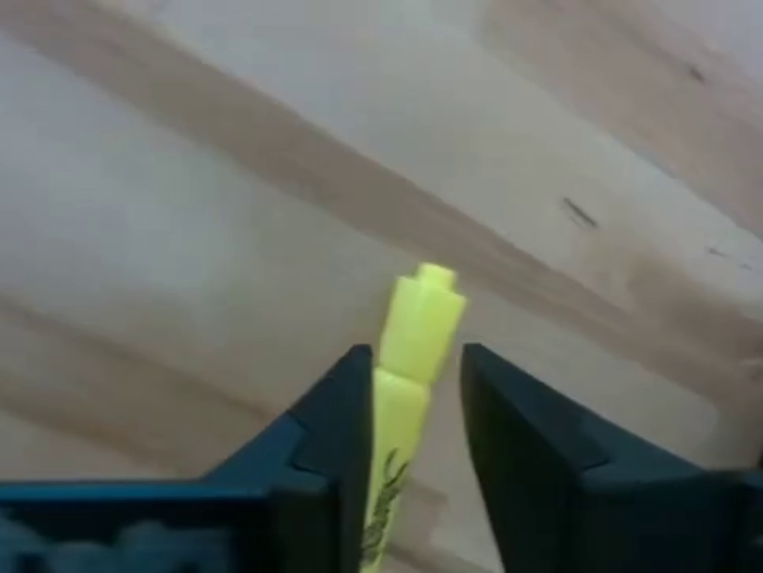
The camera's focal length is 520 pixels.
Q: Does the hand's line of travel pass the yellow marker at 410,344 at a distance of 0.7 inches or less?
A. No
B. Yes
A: B.
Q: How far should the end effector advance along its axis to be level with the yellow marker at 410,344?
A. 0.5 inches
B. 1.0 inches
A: B.
